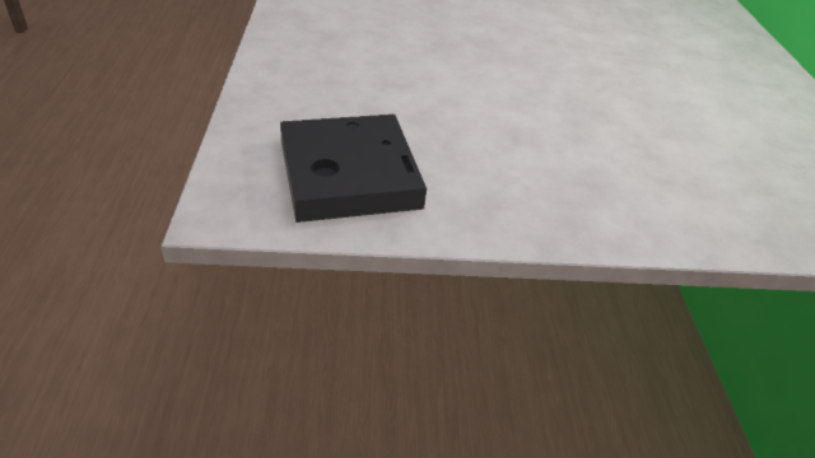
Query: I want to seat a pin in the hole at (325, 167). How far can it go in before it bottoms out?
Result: 0.015 meters
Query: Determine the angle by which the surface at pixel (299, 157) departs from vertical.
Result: 90°
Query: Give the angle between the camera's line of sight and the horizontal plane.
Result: 42°
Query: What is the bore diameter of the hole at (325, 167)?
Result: 0.037 meters
